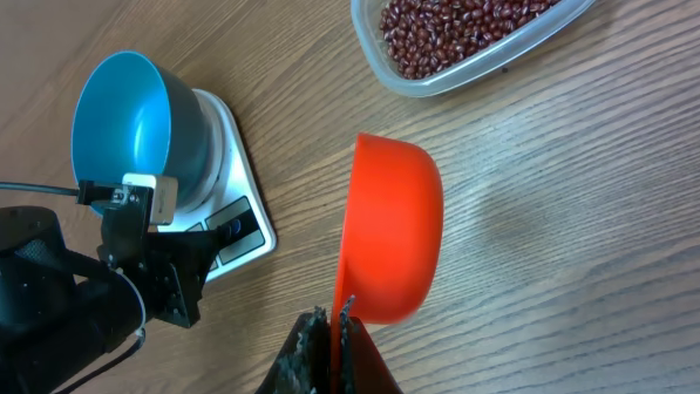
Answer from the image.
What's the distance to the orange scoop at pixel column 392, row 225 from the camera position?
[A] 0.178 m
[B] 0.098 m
[B] 0.098 m

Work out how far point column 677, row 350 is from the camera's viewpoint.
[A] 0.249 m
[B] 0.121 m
[A] 0.249 m

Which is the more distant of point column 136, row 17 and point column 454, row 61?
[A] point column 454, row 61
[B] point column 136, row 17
[B] point column 136, row 17

